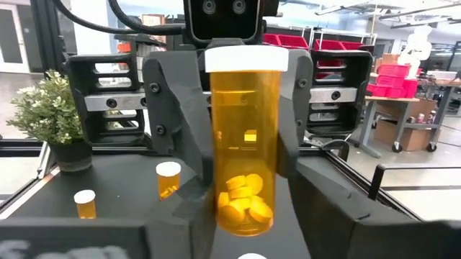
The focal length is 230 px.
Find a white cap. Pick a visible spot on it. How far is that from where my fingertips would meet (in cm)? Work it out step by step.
Where the fingertips would meet: at (254, 170), depth: about 10.9 cm
White cap: at (242, 57), depth: about 7.2 cm
Ahead = object depth - fingertip depth = 7.2 - 10.9 = -3.7 cm
Right of the fingertips: about -0.7 cm
Down from the fingertips: about -4.1 cm
Straight-line distance = sqrt(ahead^2 + right^2 + down^2) = sqrt((-3.7)^2 + (-0.7)^2 + (-4.1)^2) = 5.6 cm
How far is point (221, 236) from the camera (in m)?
0.38
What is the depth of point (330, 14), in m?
4.79
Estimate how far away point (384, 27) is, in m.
4.83
